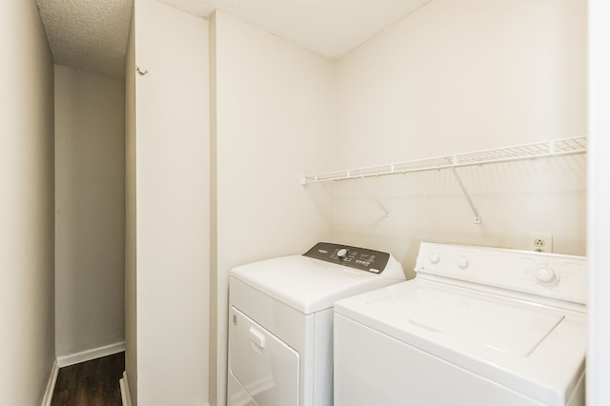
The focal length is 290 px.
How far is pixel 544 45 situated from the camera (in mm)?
1149

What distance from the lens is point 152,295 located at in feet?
5.02

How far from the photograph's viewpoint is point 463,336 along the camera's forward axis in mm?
776

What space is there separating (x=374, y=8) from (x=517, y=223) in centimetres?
134

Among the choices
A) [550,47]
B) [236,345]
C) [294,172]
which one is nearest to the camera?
[550,47]

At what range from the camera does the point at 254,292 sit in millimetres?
1369

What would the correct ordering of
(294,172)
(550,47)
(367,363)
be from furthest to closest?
(294,172), (550,47), (367,363)

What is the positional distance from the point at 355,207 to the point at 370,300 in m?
0.99

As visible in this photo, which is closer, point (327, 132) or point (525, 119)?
point (525, 119)

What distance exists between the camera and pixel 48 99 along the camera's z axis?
1975 mm

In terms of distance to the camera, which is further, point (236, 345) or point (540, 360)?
point (236, 345)

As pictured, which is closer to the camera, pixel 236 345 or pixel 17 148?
pixel 17 148

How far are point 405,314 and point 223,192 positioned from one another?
1.14 metres

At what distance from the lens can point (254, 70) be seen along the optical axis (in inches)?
69.7

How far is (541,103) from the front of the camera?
115 cm

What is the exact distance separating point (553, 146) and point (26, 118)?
214 centimetres

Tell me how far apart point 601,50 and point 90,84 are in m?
3.14

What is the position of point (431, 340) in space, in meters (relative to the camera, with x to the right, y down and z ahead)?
(0.34, 0.37, 0.76)

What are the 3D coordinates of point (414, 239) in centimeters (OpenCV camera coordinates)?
(62, 21, 162)

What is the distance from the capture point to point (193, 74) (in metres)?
1.66

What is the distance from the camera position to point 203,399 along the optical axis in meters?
1.69

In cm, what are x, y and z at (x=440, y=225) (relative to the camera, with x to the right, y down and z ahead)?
(71, 12, 149)

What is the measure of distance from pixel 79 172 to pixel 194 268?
160 centimetres
